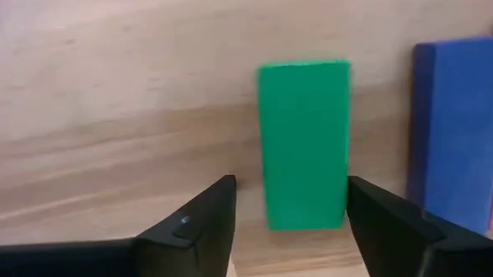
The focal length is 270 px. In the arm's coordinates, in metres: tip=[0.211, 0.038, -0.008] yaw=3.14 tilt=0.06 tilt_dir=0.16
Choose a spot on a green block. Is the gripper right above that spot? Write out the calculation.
Green block: pixel (303, 144)
Going straight down, the gripper lands at: (299, 186)
Error right in the picture ≈ 0.000 m
Error up in the picture ≈ 0.023 m
Picture right, in the arm's axes = (cos(yaw), sin(yaw)) = (cos(3.14), sin(3.14)) = (-1.000, 0.002)
Picture up, in the arm's axes = (-sin(yaw), cos(yaw)) = (-0.002, -1.000)
Move = error right × picture right + error up × picture up = 0.000 × (-1.000, 0.002) + 0.023 × (-0.002, -1.000) = (0.000, -0.023) m
Target = tip + move = (0.211, 0.038) + (0.000, -0.023) = (0.211, 0.015) m
Length of the move = √(0.000² + (-0.023)²) = 0.023 m
Lined up (within 0.02 m)? 0.023 ≥ 0.02, so no
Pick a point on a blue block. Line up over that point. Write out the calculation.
Blue block: pixel (458, 132)
Going straight down, the gripper lands at: (299, 186)
Error right in the picture ≈ 0.052 m
Error up in the picture ≈ 0.026 m
Picture right, in the arm's axes = (cos(yaw), sin(yaw)) = (cos(3.14), sin(3.14)) = (-1.000, 0.002)
Picture up, in the arm's axes = (-sin(yaw), cos(yaw)) = (-0.002, -1.000)
Move = error right × picture right + error up × picture up = 0.052 × (-1.000, 0.002) + 0.026 × (-0.002, -1.000) = (-0.052, -0.026) m
Target = tip + move = (0.211, 0.038) + (-0.052, -0.026) = (0.159, 0.012) m
Length of the move = √((-0.052)² + (-0.026)²) = 0.058 m
Lined up to begin with (within 0.02 m)? 0.058 ≥ 0.02, so no
